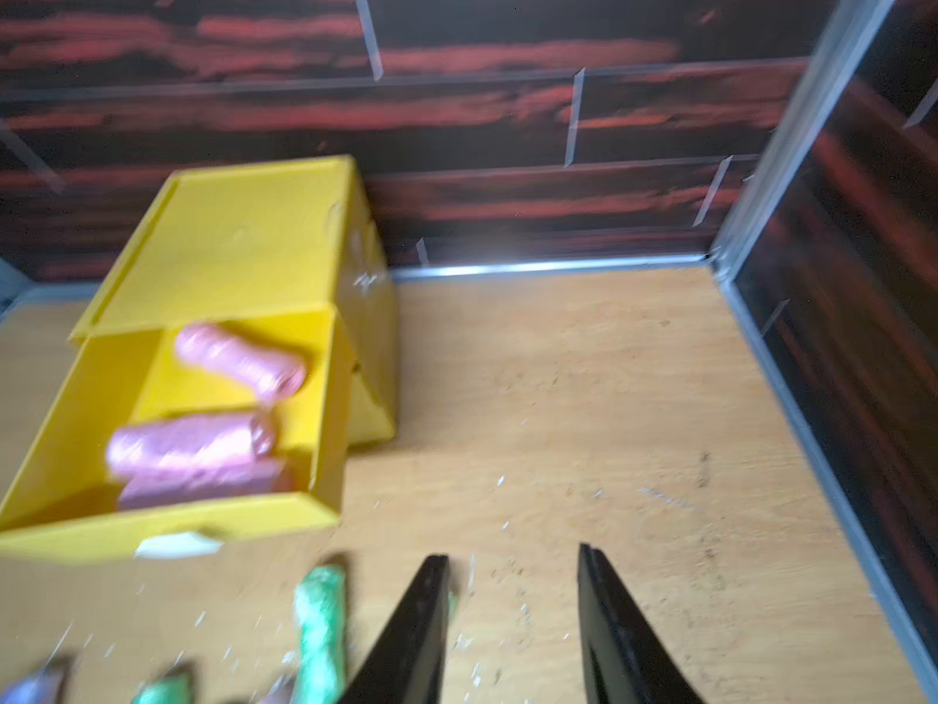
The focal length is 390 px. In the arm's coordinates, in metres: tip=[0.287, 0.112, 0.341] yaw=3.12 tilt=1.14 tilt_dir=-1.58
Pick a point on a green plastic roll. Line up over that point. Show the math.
Green plastic roll: at (318, 595)
Spot straight below the gripper: (512, 657)
Gap right in the picture ≈ -0.176 m
Gap up in the picture ≈ 0.039 m
Picture right, in the arm's axes = (cos(yaw), sin(yaw)) = (cos(3.12), sin(3.12)) = (-1.000, 0.022)
Picture up, in the arm's axes = (-sin(yaw), cos(yaw)) = (-0.022, -1.000)
Move = gap right × picture right + gap up × picture up = -0.176 × (-1.000, 0.022) + 0.039 × (-0.022, -1.000) = (0.175, -0.043) m
Target = tip + move = (0.287, 0.112) + (0.175, -0.043) = (0.462, 0.069) m
Length of the move = √(0.175² + (-0.043)²) = 0.180 m
Already lined up (within 0.02 m)? 0.180 ≥ 0.02, so no
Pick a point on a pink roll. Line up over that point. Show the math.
Pink roll: at (271, 370)
Spot straight below the gripper: (512, 657)
Gap right in the picture ≈ -0.192 m
Gap up in the picture ≈ 0.162 m
Picture right, in the arm's axes = (cos(yaw), sin(yaw)) = (cos(3.12), sin(3.12)) = (-1.000, 0.022)
Picture up, in the arm's axes = (-sin(yaw), cos(yaw)) = (-0.022, -1.000)
Move = gap right × picture right + gap up × picture up = -0.192 × (-1.000, 0.022) + 0.162 × (-0.022, -1.000) = (0.188, -0.166) m
Target = tip + move = (0.287, 0.112) + (0.188, -0.166) = (0.475, -0.054) m
Length of the move = √(0.188² + (-0.166)²) = 0.251 m
Already lined up (within 0.02 m)? 0.251 ≥ 0.02, so no
